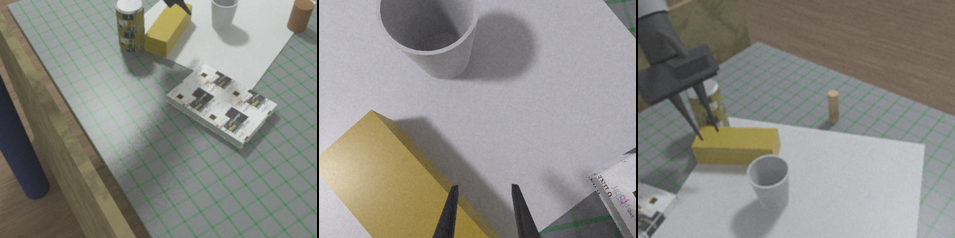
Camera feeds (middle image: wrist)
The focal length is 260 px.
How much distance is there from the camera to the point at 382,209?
0.620 feet

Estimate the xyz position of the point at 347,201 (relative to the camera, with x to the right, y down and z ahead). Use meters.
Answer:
(-0.095, 0.060, 0.190)

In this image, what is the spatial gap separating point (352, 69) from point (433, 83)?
0.271 feet

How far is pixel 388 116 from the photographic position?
0.823 feet

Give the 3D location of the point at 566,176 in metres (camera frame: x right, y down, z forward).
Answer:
(0.083, 0.053, 0.238)

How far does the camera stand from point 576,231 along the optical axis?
9.14 inches

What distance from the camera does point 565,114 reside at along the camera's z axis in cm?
24.8

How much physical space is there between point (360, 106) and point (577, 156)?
0.700ft

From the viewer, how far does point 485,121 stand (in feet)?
0.81

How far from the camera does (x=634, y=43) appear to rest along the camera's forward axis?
26.0 cm

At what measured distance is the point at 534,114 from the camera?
249 mm

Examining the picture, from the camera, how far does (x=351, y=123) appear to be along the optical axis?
0.25 meters

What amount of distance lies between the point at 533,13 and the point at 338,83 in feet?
0.69

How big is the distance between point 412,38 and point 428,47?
25 mm

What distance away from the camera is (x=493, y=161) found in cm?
24.2

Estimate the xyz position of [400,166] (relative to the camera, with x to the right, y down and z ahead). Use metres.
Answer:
(-0.057, 0.036, 0.194)
